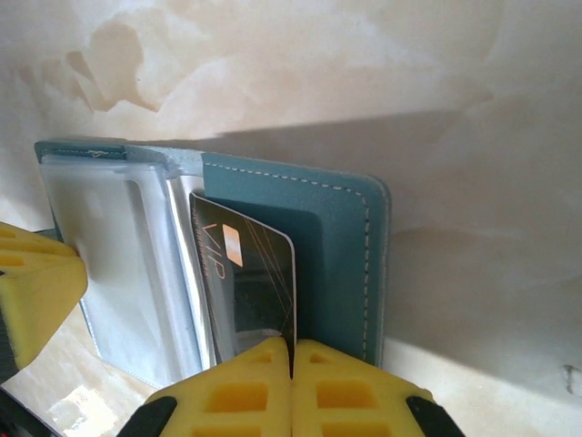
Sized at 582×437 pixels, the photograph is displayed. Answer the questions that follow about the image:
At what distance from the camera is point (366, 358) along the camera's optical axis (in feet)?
0.29

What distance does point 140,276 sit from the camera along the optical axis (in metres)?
0.13

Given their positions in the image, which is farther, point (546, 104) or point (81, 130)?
point (81, 130)

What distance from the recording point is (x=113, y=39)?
0.375ft

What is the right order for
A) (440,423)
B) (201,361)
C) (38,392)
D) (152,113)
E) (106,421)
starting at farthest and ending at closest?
(38,392)
(106,421)
(201,361)
(152,113)
(440,423)

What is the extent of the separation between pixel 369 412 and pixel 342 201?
42 mm

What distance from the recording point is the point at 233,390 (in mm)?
71

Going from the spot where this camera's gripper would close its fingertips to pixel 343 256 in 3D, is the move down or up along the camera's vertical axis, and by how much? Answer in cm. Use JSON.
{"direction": "up", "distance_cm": 2.7}

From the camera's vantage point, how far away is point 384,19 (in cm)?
7.4

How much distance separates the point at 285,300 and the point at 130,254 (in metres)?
0.07

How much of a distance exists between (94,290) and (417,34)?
154 mm

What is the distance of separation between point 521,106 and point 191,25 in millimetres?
84

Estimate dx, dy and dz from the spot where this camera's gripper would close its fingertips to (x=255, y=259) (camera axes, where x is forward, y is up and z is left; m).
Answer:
(0.002, 0.025, 0.010)

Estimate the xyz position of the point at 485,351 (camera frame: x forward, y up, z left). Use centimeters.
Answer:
(8.7, -3.2, -4.8)

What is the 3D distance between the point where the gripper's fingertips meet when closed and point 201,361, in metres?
0.06

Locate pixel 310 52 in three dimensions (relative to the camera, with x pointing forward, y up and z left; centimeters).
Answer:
(8.4, 4.0, -0.5)

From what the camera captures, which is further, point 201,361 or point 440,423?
point 201,361

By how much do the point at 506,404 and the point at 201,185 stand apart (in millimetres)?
102

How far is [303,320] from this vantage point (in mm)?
96

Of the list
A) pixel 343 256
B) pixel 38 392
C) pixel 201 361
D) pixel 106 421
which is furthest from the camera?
pixel 38 392

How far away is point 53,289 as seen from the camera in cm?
12.7

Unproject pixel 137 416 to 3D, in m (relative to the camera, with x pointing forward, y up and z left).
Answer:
(0.058, -0.032, 0.025)

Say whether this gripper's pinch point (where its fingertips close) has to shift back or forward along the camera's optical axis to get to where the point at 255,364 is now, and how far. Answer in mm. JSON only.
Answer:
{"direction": "back", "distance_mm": 17}

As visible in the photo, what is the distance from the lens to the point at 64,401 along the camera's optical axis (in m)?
0.26

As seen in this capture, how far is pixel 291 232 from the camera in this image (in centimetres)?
9.0

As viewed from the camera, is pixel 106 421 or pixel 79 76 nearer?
pixel 79 76
